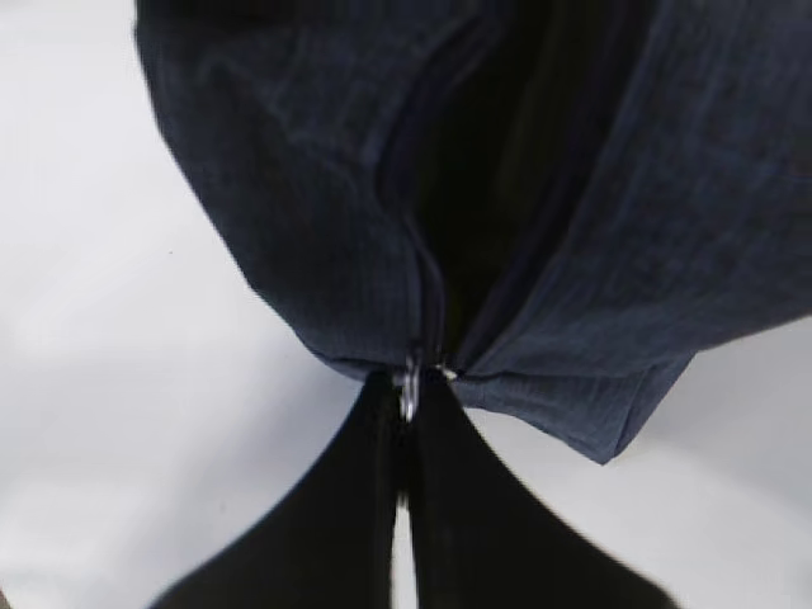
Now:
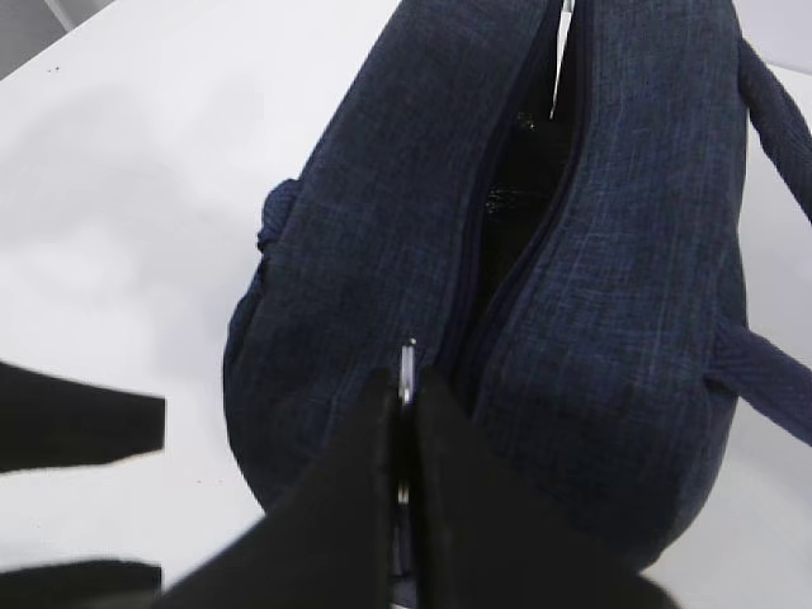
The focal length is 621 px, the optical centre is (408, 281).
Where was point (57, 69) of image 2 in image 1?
out of view
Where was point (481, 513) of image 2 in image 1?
on the gripper
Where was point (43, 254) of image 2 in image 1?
[18, 18]
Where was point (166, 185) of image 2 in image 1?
out of view
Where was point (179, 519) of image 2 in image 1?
[170, 314]
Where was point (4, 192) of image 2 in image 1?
out of view
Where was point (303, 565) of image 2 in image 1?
on the gripper
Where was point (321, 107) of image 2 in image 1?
out of view
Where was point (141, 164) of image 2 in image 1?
out of view
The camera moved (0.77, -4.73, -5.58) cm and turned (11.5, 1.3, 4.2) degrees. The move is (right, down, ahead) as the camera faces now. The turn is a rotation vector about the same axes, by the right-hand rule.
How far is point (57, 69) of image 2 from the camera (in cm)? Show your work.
Same point in image 1: out of view, so can't triangulate
Depth by eye ≈ 62.5 cm
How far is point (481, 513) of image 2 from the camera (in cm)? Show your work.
Same point in image 1: it moves with the camera, so can't triangulate
Depth by eye ≈ 7.3 cm
